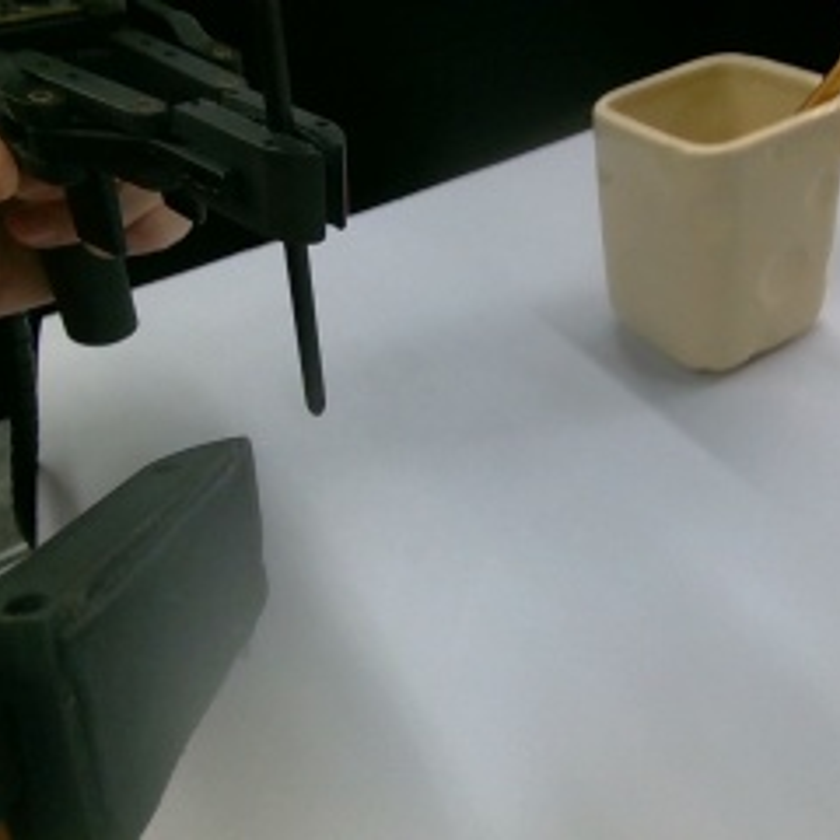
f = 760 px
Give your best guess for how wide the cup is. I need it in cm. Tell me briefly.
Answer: Close to 9.5 centimeters.
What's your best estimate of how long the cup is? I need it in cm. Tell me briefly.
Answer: I'd guess 13.9 centimeters.
